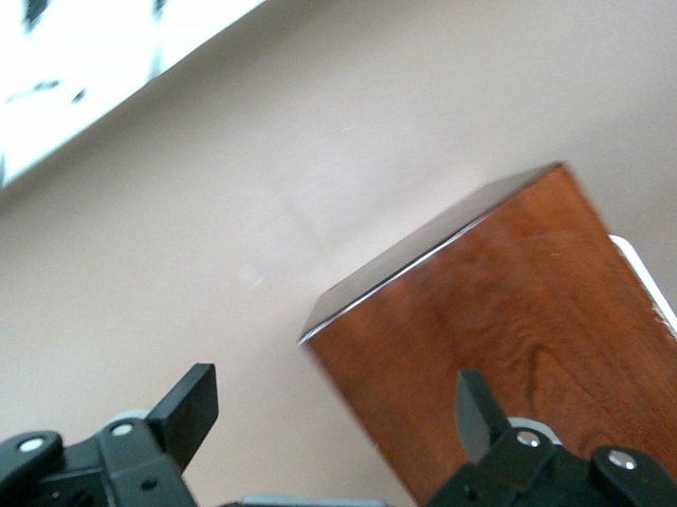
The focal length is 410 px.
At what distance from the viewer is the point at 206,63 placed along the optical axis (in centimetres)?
52.3

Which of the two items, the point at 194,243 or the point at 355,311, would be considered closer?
the point at 355,311

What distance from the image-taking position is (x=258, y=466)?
1.830 ft

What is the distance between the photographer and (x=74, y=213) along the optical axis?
540 mm

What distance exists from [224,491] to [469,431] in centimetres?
55.1

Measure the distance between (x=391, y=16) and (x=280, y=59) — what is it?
15.0 centimetres

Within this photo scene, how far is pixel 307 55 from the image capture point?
519mm

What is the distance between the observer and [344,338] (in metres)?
0.33

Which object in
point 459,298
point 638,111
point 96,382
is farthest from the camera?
point 96,382

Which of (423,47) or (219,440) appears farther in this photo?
(219,440)

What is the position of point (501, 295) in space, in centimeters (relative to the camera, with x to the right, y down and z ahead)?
(12.9, 3.0, 32.8)

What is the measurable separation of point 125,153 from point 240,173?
0.15 metres

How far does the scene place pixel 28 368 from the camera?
556mm

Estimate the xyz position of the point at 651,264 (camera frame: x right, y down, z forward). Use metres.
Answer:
(0.402, 0.008, 0.527)

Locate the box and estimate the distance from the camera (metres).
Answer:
(509, 317), 0.329 metres

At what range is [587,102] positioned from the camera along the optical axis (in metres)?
0.52

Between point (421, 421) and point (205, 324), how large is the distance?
12.89 inches

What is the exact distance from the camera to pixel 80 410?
558 millimetres
